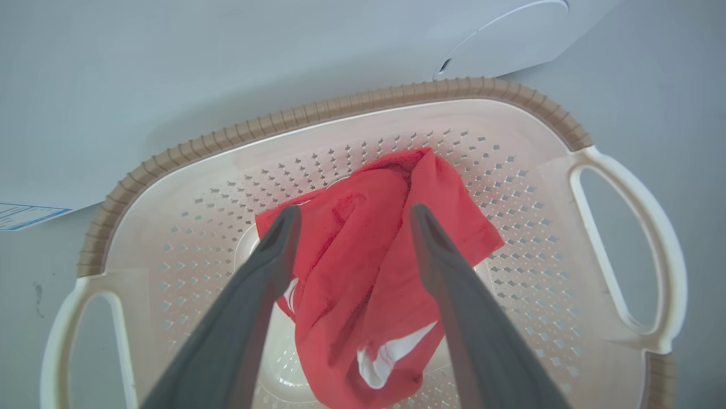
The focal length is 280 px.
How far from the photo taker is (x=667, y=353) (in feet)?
0.469

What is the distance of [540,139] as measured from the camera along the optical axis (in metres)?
0.194

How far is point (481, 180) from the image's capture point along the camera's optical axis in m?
0.263

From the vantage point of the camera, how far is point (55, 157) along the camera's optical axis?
0.189 meters

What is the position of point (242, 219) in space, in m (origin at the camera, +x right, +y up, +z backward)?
(-0.108, -0.021, -0.252)

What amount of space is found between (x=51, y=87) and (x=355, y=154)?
0.178m

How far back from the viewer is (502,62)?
0.838 ft

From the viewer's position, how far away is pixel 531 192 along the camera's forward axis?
0.224m

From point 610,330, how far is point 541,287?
0.061m

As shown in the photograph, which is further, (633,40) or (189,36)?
(633,40)

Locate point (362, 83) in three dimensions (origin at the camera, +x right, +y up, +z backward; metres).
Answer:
(0.001, 0.090, -0.222)

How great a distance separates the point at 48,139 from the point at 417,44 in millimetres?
253

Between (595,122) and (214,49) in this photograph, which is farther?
(595,122)

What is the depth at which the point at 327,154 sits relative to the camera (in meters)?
0.208

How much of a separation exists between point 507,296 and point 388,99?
0.764ft

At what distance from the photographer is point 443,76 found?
9.81 inches

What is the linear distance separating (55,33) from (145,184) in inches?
3.19

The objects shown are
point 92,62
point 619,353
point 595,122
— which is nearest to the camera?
point 92,62

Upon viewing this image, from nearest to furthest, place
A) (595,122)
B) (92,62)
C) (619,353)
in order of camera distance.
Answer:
1. (92,62)
2. (619,353)
3. (595,122)

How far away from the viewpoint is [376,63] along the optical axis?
0.664 feet

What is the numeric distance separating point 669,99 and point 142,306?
59.2 centimetres

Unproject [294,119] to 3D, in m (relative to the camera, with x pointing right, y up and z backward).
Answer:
(-0.041, 0.047, -0.171)

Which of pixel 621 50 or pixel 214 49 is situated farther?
pixel 621 50
